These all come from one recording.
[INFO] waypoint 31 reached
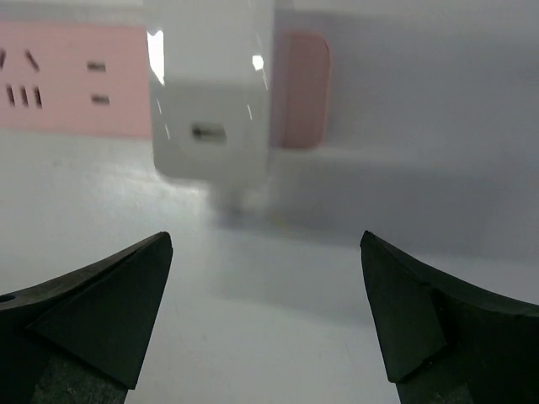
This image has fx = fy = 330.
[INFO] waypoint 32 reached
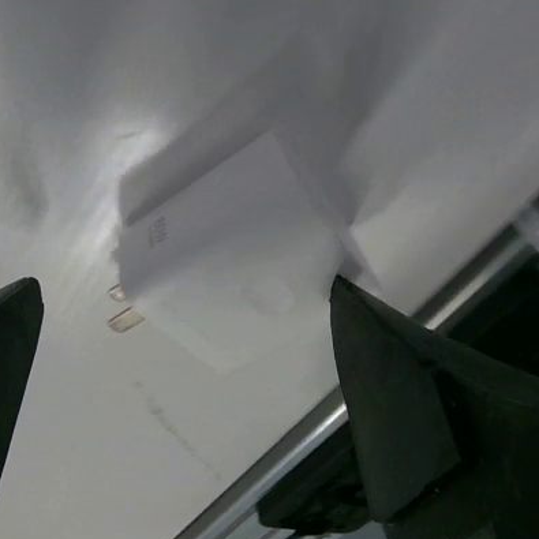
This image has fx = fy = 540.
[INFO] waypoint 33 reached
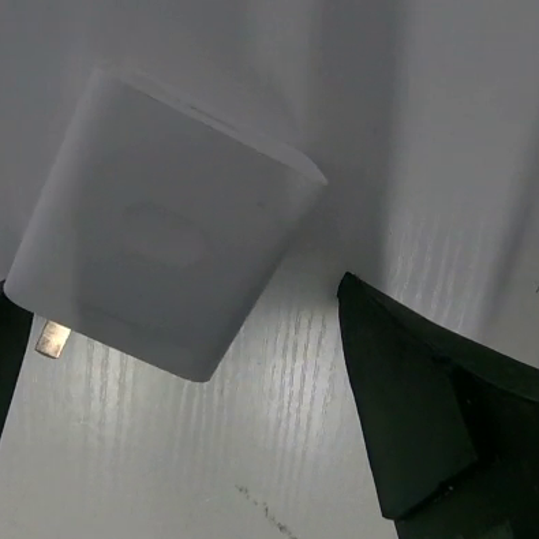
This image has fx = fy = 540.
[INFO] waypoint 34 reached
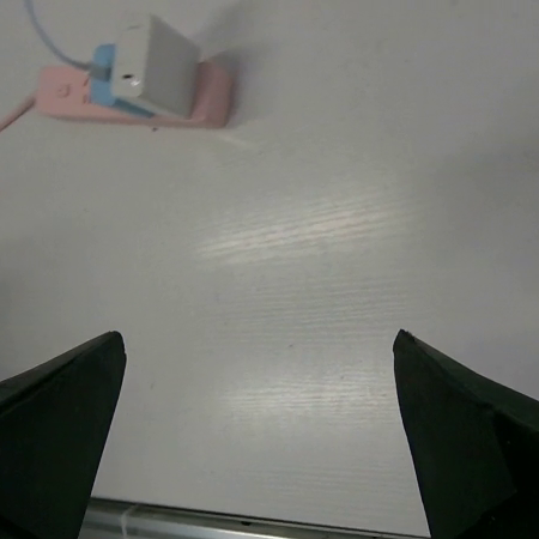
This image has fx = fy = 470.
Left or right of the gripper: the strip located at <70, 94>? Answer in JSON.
{"estimate": "left"}

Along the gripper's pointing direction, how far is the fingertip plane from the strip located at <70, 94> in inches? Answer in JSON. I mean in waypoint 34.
{"estimate_in": 12.3}

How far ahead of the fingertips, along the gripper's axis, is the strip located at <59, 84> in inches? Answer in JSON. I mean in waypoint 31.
{"estimate_in": 1.6}

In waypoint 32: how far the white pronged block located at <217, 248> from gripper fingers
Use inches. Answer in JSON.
{"estimate_in": 0.8}

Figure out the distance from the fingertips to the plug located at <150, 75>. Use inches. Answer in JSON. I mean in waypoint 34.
{"estimate_in": 9.3}

